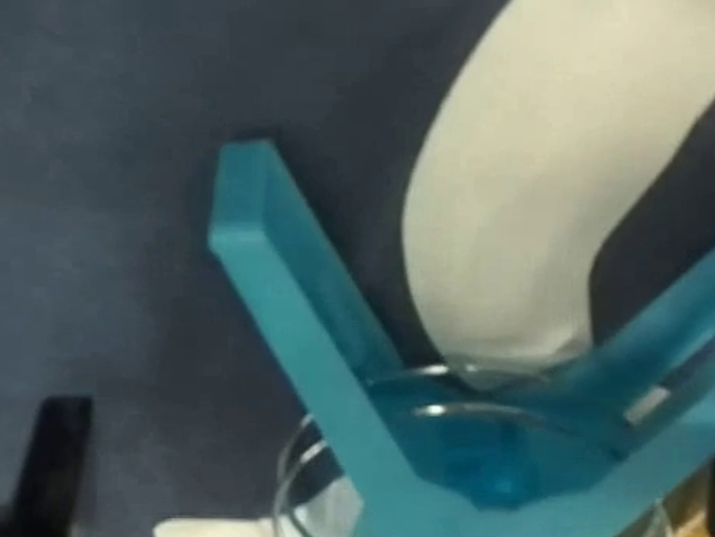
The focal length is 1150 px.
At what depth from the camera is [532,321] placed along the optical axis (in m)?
0.168

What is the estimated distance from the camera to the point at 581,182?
0.155m

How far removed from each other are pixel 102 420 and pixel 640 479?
8.3cm

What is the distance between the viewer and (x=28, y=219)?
0.160 m

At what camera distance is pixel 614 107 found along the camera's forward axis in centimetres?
14.9

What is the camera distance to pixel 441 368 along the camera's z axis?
0.561 ft

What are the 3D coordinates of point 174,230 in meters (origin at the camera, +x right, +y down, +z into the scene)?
(-0.026, -0.005, 0.161)

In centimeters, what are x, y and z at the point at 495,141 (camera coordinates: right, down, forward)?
(1.7, -1.6, 15.1)

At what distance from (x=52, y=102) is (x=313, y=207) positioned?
3.8cm

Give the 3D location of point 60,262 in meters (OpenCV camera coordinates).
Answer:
(-0.044, -0.001, 0.164)

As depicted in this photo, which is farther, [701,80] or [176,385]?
[176,385]

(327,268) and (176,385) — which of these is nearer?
(327,268)

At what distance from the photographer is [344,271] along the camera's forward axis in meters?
0.160

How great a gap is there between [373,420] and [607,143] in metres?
0.046

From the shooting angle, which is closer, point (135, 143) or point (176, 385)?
point (135, 143)

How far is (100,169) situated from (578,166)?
63 millimetres

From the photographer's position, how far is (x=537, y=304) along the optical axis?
167mm

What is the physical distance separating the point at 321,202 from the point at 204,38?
1.11 inches

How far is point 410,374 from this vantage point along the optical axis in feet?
0.554

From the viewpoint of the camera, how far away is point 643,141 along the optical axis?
0.152 m
